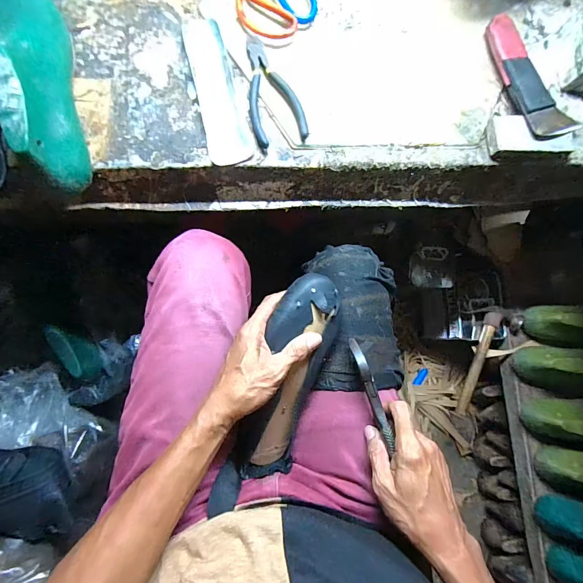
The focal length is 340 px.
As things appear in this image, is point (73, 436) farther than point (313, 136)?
Yes

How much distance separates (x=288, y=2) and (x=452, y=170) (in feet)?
1.013

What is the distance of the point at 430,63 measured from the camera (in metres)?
0.461

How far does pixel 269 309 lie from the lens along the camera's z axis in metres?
0.414

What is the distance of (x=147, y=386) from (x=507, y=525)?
36.60 inches

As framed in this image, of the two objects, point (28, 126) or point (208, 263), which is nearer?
point (28, 126)

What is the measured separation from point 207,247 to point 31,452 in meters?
0.522

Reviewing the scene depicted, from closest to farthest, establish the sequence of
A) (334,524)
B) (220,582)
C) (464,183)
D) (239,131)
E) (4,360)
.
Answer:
1. (220,582)
2. (334,524)
3. (239,131)
4. (464,183)
5. (4,360)

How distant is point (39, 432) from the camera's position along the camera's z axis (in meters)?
0.643

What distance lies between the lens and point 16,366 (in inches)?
28.99

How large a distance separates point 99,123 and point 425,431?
3.211 feet

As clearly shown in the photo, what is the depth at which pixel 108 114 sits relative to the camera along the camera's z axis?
418mm

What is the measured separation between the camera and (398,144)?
44.0 centimetres

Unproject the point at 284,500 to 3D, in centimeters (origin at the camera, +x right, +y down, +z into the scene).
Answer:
(-0.7, 23.1, 37.8)

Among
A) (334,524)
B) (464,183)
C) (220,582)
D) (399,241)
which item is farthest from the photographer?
(399,241)

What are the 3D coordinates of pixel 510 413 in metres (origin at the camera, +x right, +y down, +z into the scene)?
(0.502, 0.280, 0.788)

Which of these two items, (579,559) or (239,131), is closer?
(239,131)

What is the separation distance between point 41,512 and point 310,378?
0.503 metres

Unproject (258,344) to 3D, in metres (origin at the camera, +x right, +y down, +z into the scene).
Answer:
(-0.038, 0.061, 0.392)

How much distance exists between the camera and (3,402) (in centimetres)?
67.3

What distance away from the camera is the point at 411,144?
0.441 meters

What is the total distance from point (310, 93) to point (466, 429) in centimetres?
91.3

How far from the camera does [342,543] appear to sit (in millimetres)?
334
